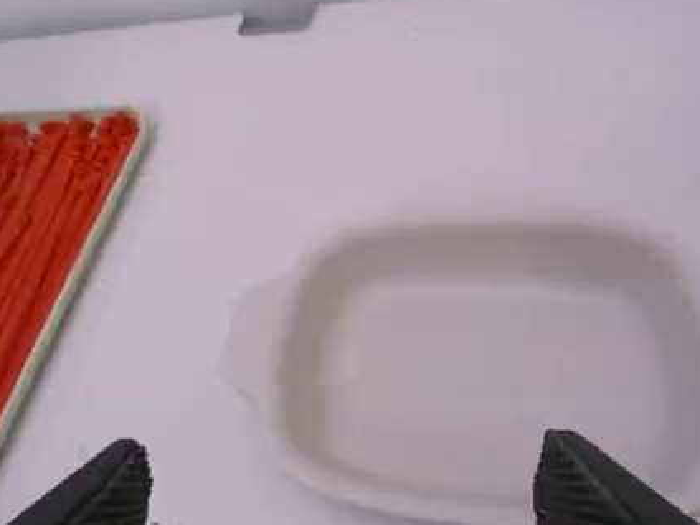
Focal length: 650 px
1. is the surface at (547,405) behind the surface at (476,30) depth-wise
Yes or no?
No.
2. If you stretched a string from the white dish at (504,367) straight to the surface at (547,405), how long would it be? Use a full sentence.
The vector from the white dish at (504,367) to the surface at (547,405) has a length of 27 millimeters.
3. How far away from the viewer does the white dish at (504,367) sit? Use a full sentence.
The white dish at (504,367) lies at roughly 320 millimeters from the camera.
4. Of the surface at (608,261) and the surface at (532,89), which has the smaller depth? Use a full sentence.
Of the surface at (532,89) and the surface at (608,261), the one nearer the lens is the surface at (608,261).
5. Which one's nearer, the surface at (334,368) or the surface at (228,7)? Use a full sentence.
Comparing the surface at (334,368) with the surface at (228,7), the nearer to the camera is the surface at (334,368).
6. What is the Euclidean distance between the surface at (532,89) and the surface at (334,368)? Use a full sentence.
Taking depth into account, the surface at (532,89) and the surface at (334,368) are 226 millimeters apart.
